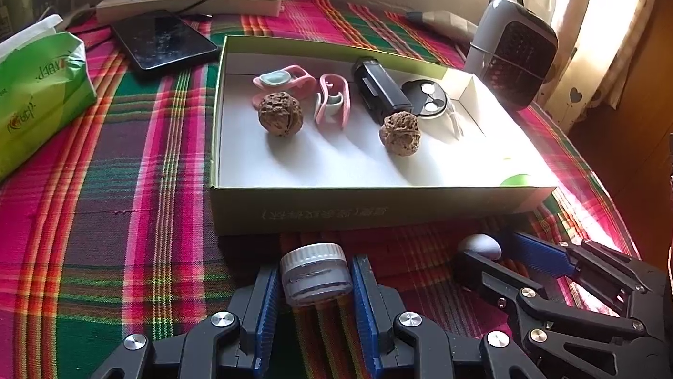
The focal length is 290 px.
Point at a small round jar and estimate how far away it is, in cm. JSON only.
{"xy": [313, 276], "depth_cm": 10.5}
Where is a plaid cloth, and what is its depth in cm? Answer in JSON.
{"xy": [76, 245], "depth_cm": 10.9}
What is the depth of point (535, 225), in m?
0.19
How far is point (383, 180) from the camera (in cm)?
17.8
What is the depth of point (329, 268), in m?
0.11
